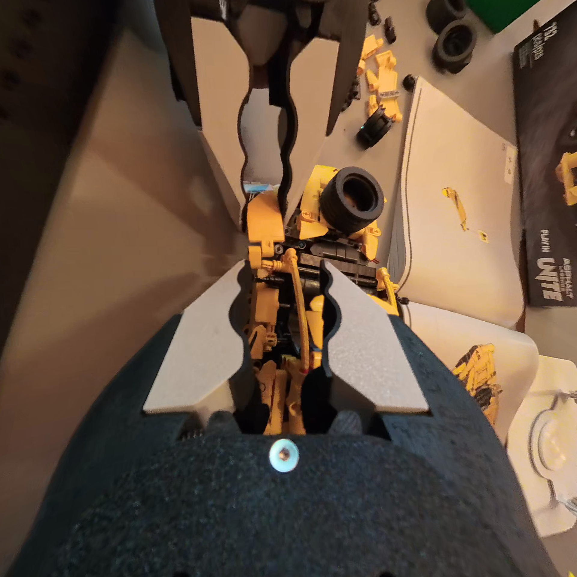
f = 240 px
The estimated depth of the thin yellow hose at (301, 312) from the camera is 15 cm.
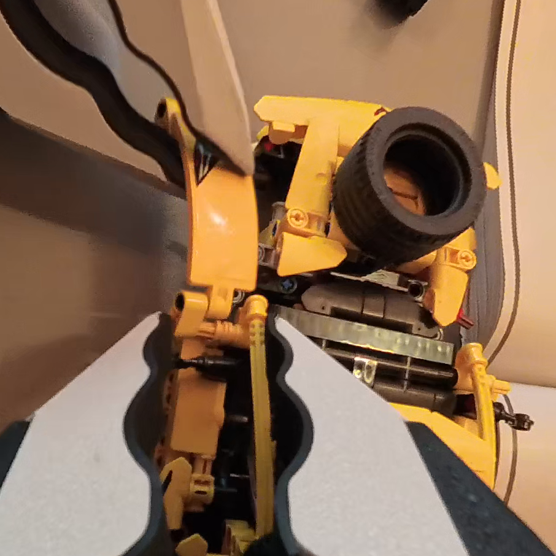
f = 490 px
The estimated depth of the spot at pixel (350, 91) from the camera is 23 cm.
